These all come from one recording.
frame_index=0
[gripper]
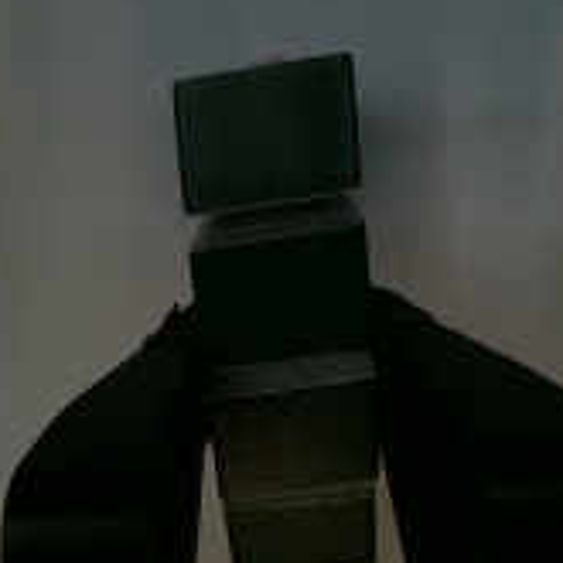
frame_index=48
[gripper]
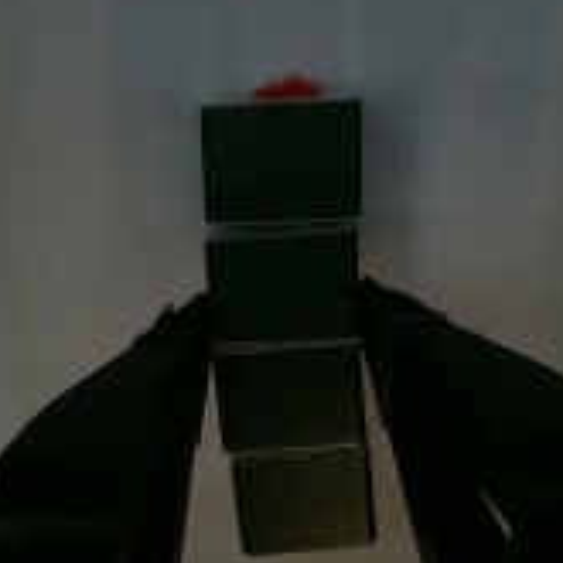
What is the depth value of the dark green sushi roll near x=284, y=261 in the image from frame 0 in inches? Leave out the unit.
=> 3.7
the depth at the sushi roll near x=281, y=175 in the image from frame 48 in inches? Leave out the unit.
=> 4.8
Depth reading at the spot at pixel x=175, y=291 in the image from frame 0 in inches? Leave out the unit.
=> 6.3
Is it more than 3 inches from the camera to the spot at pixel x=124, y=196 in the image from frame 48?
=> yes
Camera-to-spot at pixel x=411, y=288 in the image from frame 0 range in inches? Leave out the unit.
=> 6.1
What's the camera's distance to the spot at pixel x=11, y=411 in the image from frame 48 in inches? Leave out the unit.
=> 6.5
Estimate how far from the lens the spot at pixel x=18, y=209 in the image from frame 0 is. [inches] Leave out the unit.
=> 6.3
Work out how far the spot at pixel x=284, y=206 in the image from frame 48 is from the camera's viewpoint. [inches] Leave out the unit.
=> 4.9
